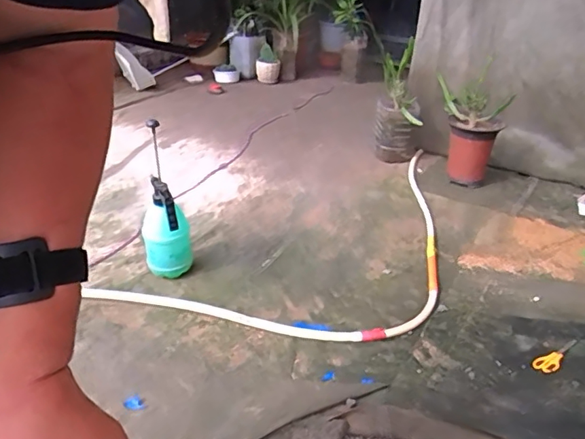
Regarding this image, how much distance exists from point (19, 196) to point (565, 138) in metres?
1.837

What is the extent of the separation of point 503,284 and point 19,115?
1224mm

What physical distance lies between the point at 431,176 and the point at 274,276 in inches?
31.63

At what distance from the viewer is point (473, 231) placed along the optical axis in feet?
4.834

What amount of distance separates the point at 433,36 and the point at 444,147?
49.5cm

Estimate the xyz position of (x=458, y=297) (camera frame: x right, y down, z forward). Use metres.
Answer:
(0.432, 0.203, 1.304)

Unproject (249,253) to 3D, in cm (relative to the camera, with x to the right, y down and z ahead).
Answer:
(-13.2, 10.5, 157.5)

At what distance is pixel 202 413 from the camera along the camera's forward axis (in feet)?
3.470

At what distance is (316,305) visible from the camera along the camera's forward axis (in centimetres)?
133.8

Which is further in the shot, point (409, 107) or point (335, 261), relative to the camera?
point (409, 107)

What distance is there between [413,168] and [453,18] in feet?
2.103

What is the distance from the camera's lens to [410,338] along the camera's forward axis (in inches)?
46.61

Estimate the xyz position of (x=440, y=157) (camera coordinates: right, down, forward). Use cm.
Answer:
(55.9, -23.2, 188.8)

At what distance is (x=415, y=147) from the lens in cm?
199.9

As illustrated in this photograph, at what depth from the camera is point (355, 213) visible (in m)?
1.655

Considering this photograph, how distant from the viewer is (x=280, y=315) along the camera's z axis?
1.329m

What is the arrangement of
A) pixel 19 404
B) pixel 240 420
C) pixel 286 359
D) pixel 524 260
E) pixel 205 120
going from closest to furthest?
pixel 19 404 → pixel 240 420 → pixel 286 359 → pixel 524 260 → pixel 205 120

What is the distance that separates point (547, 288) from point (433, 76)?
99.8 cm

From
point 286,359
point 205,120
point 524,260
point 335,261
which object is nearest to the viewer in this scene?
point 286,359

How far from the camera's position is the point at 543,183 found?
173.1 cm

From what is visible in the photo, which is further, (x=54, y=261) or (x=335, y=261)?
(x=335, y=261)

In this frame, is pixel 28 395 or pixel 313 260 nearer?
pixel 28 395

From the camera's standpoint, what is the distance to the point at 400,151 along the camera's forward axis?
6.504ft
